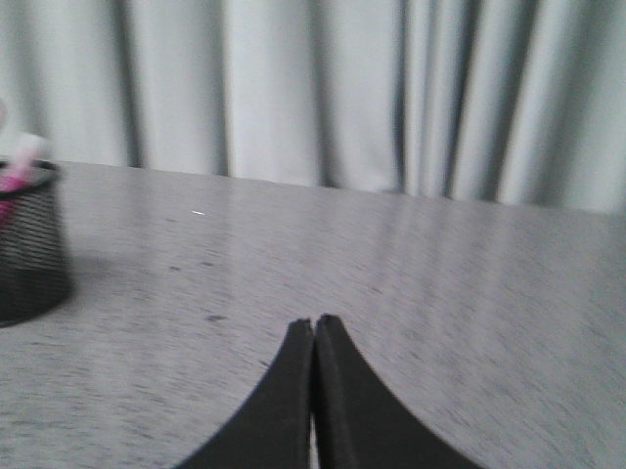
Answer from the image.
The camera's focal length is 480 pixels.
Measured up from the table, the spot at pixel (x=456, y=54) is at 173mm.
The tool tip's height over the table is 122mm.
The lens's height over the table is 196mm.
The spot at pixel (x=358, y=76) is 141mm above the table.
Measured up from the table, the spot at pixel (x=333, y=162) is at 26mm.
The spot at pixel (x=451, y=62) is 165mm above the table.
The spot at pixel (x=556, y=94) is 134mm above the table.
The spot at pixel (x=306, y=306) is 0mm above the table.
